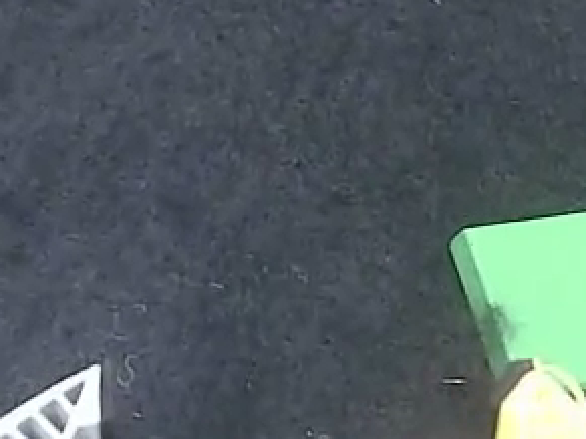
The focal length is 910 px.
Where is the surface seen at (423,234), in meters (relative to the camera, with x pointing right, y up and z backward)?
(0.026, -0.003, -0.193)

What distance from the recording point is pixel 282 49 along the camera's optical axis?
205 mm

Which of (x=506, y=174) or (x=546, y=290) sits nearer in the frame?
(x=546, y=290)

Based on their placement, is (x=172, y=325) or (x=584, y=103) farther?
(x=584, y=103)

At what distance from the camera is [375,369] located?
179 mm

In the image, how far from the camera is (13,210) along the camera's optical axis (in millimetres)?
175

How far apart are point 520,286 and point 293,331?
0.04m

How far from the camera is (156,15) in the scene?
0.20 meters

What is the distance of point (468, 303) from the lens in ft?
0.62

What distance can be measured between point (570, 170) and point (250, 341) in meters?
0.08

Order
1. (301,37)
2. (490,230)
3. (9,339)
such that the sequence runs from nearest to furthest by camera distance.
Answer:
(9,339) < (490,230) < (301,37)

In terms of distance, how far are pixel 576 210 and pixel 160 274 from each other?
9.0 centimetres

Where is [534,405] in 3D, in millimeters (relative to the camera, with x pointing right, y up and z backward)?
(32, -25, -129)

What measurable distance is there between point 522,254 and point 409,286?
0.072 feet

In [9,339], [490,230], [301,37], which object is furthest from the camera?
[301,37]

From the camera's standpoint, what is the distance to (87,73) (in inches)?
7.52

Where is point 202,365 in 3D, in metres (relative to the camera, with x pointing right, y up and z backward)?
(-0.017, -0.027, -0.171)

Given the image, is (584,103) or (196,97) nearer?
(196,97)

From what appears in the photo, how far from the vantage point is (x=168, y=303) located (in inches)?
6.86

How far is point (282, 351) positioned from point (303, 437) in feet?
0.05

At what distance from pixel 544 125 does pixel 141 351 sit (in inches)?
4.04

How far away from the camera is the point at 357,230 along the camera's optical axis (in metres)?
0.19

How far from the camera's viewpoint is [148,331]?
17.1 centimetres
